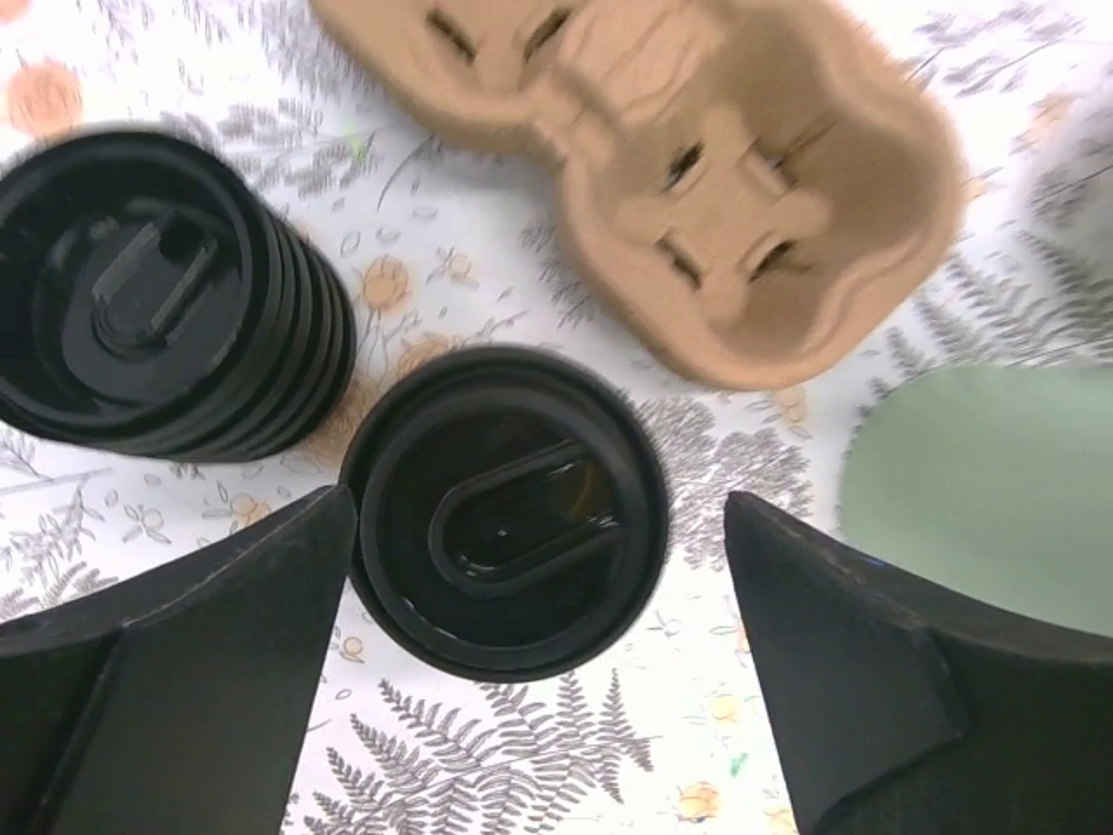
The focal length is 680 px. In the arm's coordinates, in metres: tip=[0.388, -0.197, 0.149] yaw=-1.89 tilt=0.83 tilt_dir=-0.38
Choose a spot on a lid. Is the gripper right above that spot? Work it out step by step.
Lid: pixel (505, 477)
Spot straight below the gripper: (532, 494)
Gap right in the image ≈ -0.007 m
Gap up in the image ≈ 0.004 m
Image right, in the arm's axes = (cos(yaw), sin(yaw)) = (cos(-1.89), sin(-1.89)) = (-0.314, -0.949)
Image up, in the arm's axes = (-sin(yaw), cos(yaw)) = (0.949, -0.314)
Move = gap right × image right + gap up × image up = -0.007 × (-0.314, -0.949) + 0.004 × (0.949, -0.314) = (0.006, 0.005) m
Target = tip + move = (0.388, -0.197) + (0.006, 0.005) = (0.394, -0.192) m
Length of the move = √(0.006² + 0.005²) = 0.008 m
Lined up (within 0.02 m)? 0.008 < 0.02, so yes
